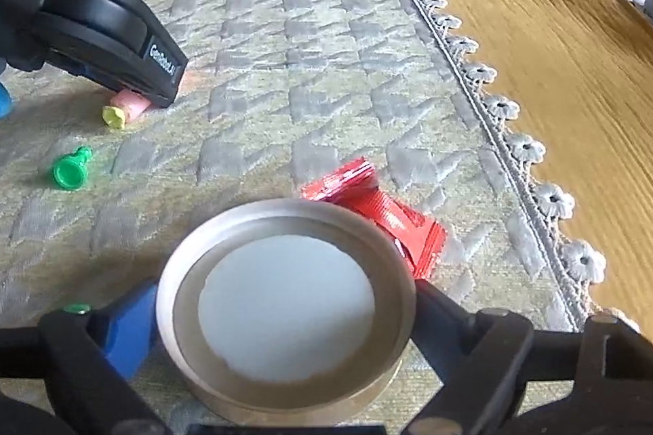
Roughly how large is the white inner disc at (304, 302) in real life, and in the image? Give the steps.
Actual size ≈ 4.6 cm
Endpoints: (204, 335), (368, 281)
Apparent size = √((368 − 204)² + (335 − 281)²) = 173 px
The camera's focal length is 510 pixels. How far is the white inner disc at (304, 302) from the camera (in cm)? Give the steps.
Depth = focal length × actual size ÷ apparent size = 510 × 4.6 ÷ 173 = 13.6 cm
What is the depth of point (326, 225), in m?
0.149
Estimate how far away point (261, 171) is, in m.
0.226
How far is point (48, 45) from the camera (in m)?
0.143
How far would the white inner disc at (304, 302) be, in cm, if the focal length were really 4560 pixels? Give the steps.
Depth = focal length × actual size ÷ apparent size = 4560 × 4.6 ÷ 173 = 121.2 cm
